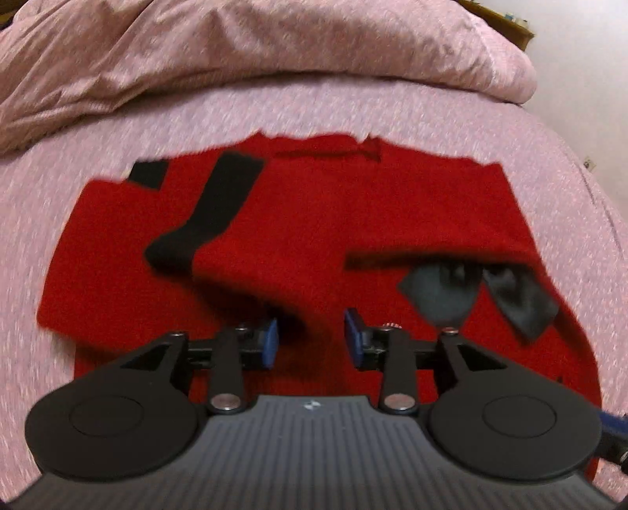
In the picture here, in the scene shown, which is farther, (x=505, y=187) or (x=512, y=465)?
(x=505, y=187)

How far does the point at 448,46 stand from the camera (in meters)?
0.468

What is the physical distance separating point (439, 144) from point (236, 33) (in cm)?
33.7

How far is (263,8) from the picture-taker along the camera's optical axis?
324 mm

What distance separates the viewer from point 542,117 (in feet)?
4.522

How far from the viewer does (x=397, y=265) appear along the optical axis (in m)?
0.228

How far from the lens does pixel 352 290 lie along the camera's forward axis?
211 mm

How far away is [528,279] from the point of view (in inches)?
9.01

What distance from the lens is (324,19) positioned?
0.359m

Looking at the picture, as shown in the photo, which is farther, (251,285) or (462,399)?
(251,285)

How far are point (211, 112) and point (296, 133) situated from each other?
12.6 centimetres

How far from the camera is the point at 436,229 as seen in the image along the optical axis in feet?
0.790

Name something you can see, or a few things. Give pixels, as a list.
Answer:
- sleeve [251,275]

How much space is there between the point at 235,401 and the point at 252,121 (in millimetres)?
358

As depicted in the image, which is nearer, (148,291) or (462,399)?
(462,399)

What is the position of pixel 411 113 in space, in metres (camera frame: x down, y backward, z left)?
(-0.217, -0.422, -0.153)

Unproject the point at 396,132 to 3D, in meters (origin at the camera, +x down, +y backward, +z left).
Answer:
(-0.165, -0.383, -0.114)

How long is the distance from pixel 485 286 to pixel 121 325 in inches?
10.98
